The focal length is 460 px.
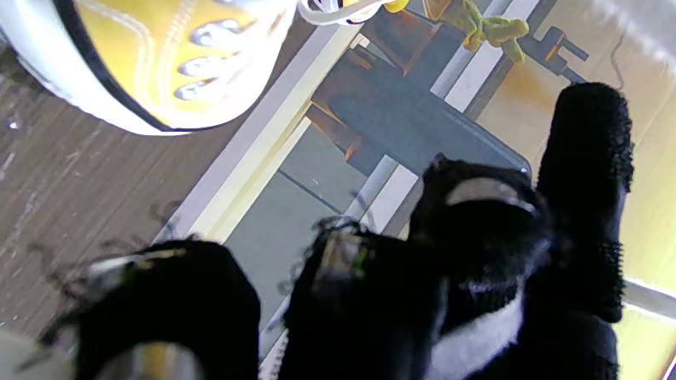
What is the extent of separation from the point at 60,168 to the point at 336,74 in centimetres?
32.2

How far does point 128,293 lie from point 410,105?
44.6 cm

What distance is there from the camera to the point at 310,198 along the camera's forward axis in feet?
1.645

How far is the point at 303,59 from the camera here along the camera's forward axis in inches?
18.85

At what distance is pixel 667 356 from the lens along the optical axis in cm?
50.4

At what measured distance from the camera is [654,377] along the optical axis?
1.651 ft

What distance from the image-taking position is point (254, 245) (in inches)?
19.75

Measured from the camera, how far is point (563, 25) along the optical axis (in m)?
0.502

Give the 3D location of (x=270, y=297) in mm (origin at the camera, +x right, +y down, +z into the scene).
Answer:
(-70, 114, 505)

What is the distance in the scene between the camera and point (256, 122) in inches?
18.88

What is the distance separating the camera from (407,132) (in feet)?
1.628

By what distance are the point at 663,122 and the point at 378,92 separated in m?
0.330

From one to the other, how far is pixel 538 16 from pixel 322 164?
0.973 feet

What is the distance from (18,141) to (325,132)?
342mm

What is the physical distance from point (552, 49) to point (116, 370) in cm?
54.4

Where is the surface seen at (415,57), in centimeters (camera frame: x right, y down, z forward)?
(8.5, -14.5, 49.1)

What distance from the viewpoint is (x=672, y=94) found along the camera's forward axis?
494 millimetres

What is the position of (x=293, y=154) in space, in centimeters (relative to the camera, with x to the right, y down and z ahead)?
(-4.6, -3.8, 49.4)
